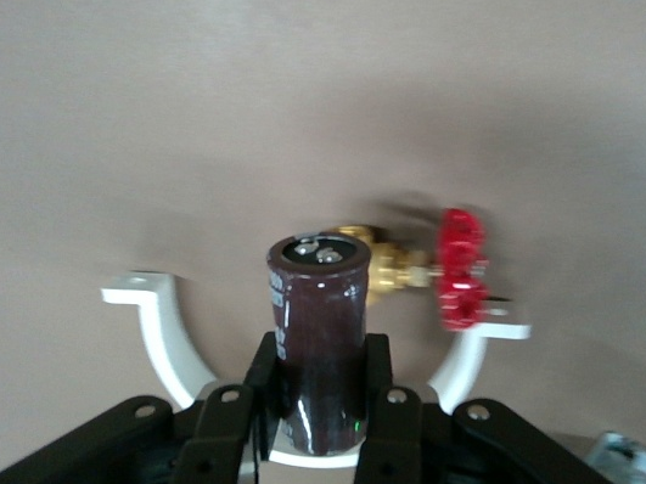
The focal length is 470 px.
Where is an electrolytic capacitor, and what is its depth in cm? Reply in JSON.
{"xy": [316, 343], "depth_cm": 13.3}
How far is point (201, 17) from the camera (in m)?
0.212
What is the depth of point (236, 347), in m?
0.252
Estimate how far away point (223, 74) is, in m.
0.217
